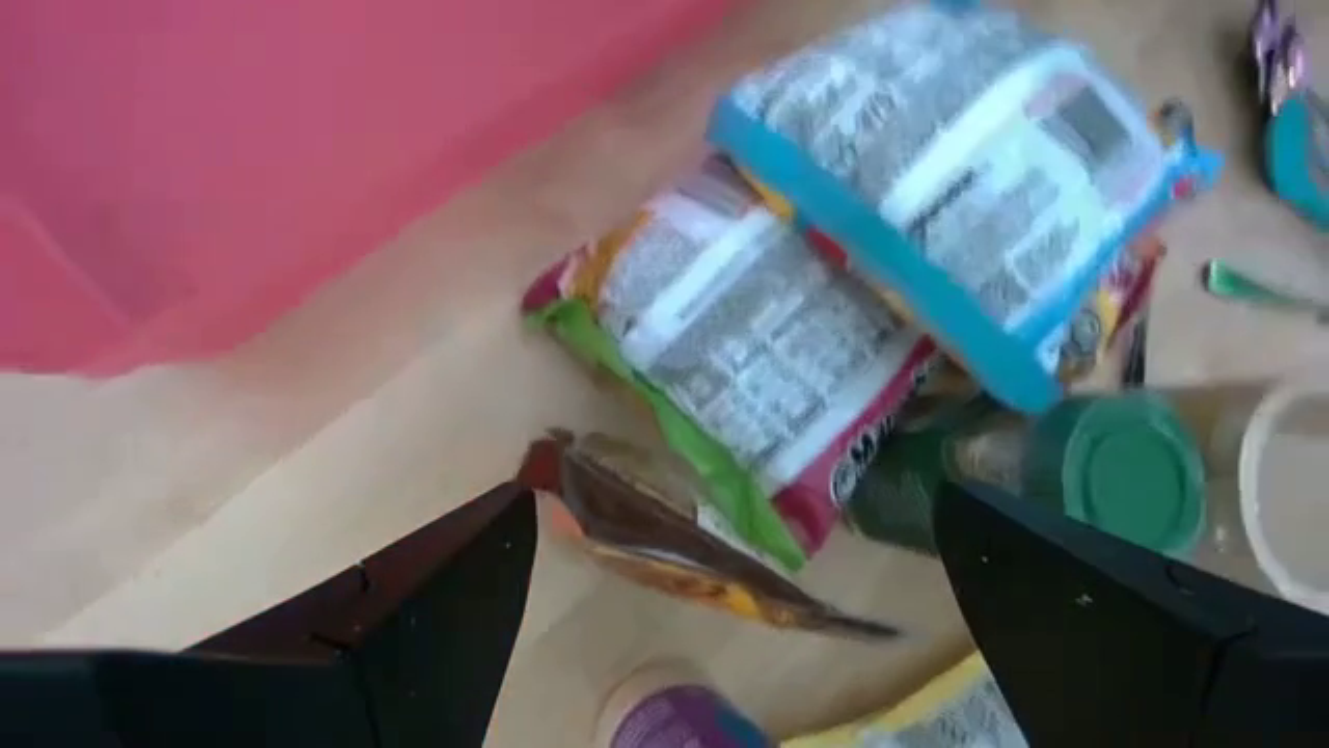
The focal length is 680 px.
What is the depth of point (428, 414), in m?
0.209
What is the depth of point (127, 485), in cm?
18.3
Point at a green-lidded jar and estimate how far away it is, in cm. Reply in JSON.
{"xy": [1114, 464], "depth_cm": 15.1}
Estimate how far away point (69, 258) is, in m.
0.183
